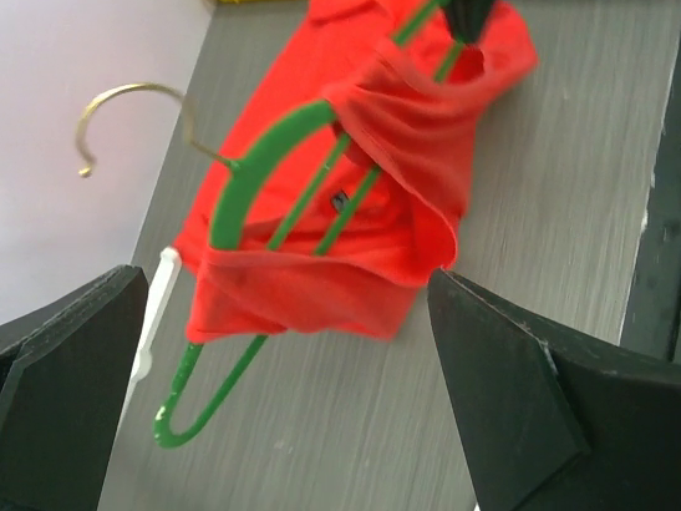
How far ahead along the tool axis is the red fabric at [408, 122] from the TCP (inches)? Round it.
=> approx. 7 inches
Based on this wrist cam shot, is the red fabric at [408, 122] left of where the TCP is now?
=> no
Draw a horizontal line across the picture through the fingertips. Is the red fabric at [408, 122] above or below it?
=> above
